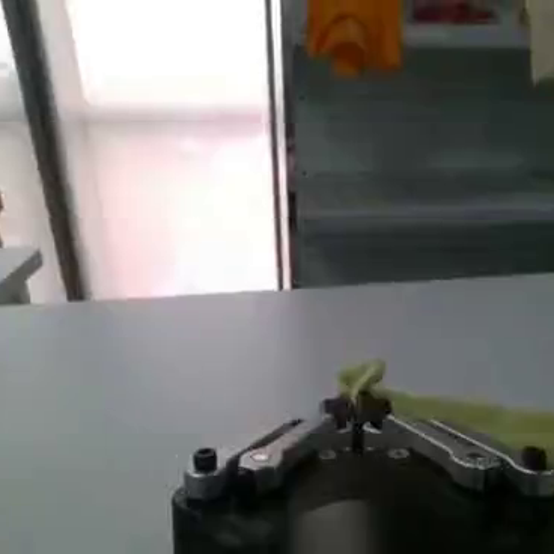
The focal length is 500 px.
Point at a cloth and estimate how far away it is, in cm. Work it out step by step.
Location: (354, 32)
Edge pixels: (307, 38), (401, 38)
Size in the image = 401 - 307 = 94 px
Actual size ~ 17.7 cm
Depth = focal length * actual size / size in the image = 500 * 17.7 / 94 = 94.1 cm
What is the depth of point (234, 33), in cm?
141.6
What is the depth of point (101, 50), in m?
1.417
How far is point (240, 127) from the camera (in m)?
1.512
